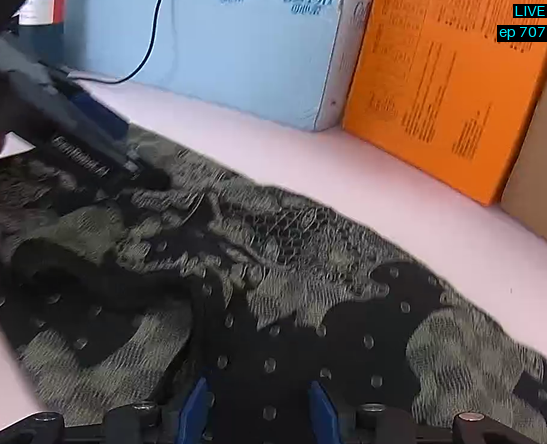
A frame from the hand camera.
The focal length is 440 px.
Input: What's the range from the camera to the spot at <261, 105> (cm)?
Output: 47.5
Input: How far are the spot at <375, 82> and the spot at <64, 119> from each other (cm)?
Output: 34.2
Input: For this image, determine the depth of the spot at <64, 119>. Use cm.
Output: 20.8
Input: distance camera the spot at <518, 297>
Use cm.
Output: 27.5
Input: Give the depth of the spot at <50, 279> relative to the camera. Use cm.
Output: 18.8
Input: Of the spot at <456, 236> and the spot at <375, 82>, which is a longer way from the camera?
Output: spot at <375, 82>
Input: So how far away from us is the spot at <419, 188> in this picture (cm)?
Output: 39.8
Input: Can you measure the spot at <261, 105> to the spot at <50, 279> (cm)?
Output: 33.6
